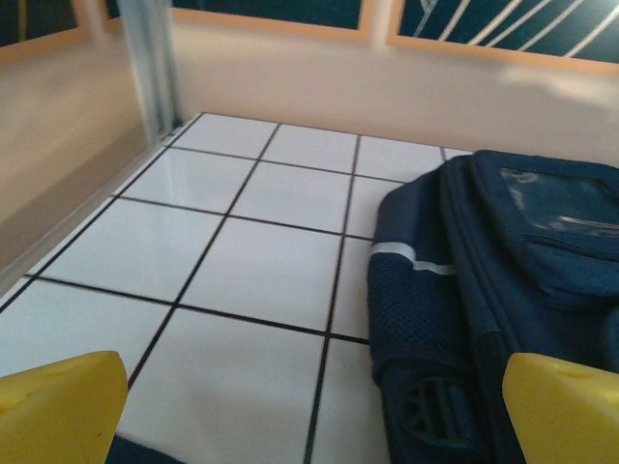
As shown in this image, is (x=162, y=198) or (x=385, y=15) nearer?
(x=162, y=198)

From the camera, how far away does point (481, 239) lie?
8.46 inches

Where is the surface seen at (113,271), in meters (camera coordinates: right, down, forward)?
(-0.134, 0.026, 0.263)

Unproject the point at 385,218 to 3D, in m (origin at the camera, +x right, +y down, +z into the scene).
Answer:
(0.055, -0.011, 0.270)

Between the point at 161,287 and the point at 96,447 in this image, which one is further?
the point at 161,287

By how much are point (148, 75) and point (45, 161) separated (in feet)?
0.560

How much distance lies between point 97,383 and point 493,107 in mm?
466

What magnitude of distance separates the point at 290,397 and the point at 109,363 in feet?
0.438

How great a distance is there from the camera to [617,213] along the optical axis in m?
0.245

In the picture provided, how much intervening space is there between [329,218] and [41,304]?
0.706ft

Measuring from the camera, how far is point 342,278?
10.83 inches

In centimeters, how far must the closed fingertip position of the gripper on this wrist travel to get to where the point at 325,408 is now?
12.1

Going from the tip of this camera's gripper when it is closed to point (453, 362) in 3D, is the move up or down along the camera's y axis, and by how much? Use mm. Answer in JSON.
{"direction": "down", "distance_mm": 27}

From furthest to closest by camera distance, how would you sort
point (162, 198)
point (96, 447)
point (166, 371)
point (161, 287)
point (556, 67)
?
1. point (556, 67)
2. point (162, 198)
3. point (161, 287)
4. point (166, 371)
5. point (96, 447)

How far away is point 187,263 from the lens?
27.6cm

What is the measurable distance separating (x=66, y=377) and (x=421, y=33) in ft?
1.443

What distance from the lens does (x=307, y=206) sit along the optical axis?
341 millimetres

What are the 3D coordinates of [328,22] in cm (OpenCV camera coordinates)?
(2.2, -23.0, 41.2)

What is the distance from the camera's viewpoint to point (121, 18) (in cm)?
40.5

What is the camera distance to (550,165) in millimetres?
284

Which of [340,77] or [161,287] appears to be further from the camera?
[340,77]

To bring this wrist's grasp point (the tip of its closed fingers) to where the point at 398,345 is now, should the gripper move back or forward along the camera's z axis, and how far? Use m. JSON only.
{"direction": "forward", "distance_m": 0.096}

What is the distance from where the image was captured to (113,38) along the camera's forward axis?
0.399m

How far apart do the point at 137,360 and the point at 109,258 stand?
0.093 meters

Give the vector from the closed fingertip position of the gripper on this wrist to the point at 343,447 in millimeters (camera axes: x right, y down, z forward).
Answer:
(16, 70, 91)

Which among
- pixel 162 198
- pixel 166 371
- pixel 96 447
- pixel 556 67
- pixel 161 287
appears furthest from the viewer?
pixel 556 67

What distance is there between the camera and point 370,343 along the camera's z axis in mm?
205
